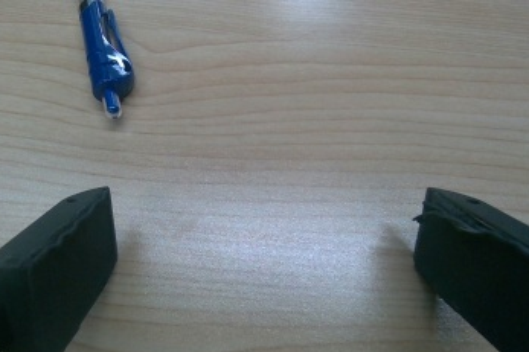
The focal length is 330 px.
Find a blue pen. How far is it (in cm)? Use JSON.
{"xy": [107, 57], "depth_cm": 12.6}
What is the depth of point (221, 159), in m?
0.116
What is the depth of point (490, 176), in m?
0.113
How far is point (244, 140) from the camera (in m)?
0.119
